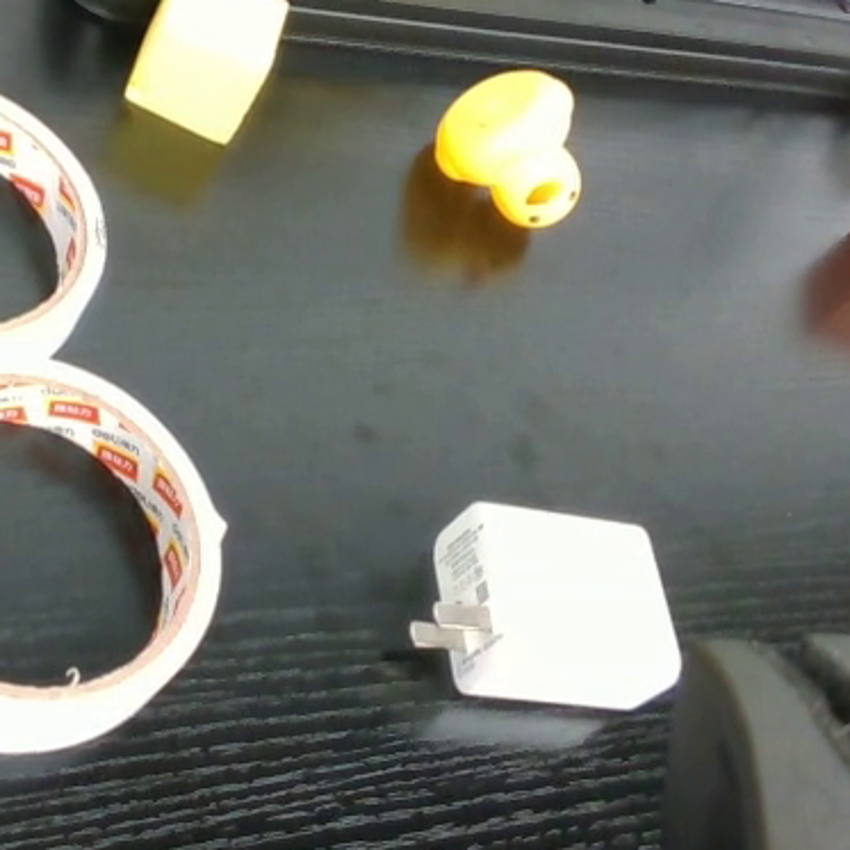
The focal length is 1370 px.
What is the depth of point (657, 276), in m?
0.51
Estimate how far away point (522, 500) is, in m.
0.42
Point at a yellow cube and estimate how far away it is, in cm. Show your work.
Position in the image: (213, 42)
Edges: (154, 23), (264, 78)
Span in pixels = sqrt((264 - 154)**2 + (78 - 23)**2) = 123 px
Actual span ~ 3.9 cm
Distance from the camera = focal length * actual span / span in pixels = 1370 * 3.9 / 123 = 43.4 cm
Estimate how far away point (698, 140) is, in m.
0.57
